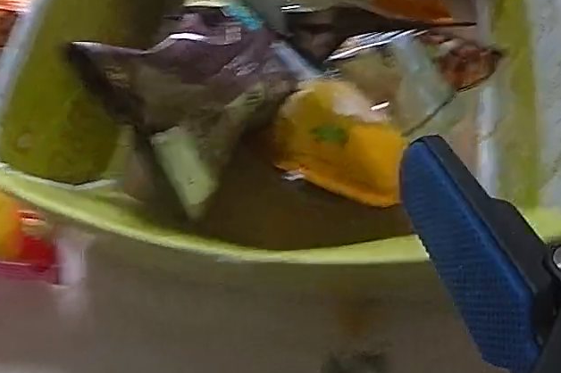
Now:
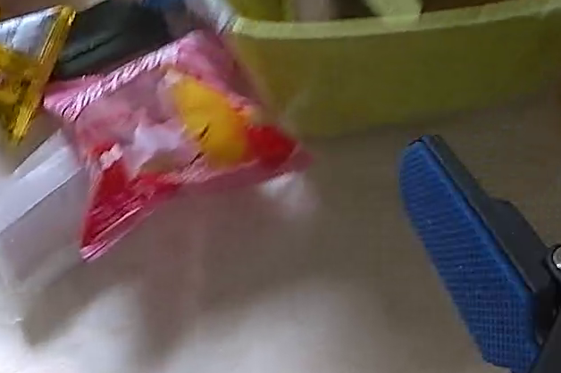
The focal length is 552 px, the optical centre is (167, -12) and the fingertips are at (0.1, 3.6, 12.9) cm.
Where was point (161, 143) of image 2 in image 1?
out of view
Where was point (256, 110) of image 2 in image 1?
[41, 223]
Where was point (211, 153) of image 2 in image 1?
out of view
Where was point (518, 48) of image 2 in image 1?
[257, 271]
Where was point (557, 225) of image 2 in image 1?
out of view
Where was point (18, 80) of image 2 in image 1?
out of view
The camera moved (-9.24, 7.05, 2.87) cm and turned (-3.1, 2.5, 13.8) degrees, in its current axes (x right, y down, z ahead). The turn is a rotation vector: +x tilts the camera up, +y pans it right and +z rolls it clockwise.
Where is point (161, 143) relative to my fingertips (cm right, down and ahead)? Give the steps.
Same point in image 1: out of view, so can't triangulate
Depth by eye ~ 23.5 cm
Right of the camera ~ -0.3 cm
Down from the camera ~ 6.8 cm
Offset = (right, down, depth) - fingertips = (-0.3, 6.8, 23.5) - (0.1, 3.6, 12.9) = (-0.4, 3.2, 10.6) cm
If I closed now, would that point be between the fingertips? no
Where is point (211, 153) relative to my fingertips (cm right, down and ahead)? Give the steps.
Same point in image 1: out of view, so can't triangulate
Depth by eye ~ 23.2 cm
Right of the camera ~ 1.9 cm
Down from the camera ~ 7.2 cm
Offset = (right, down, depth) - fingertips = (1.9, 7.2, 23.2) - (0.1, 3.6, 12.9) = (1.8, 3.6, 10.3) cm
If I closed now, would that point be between the fingertips? no
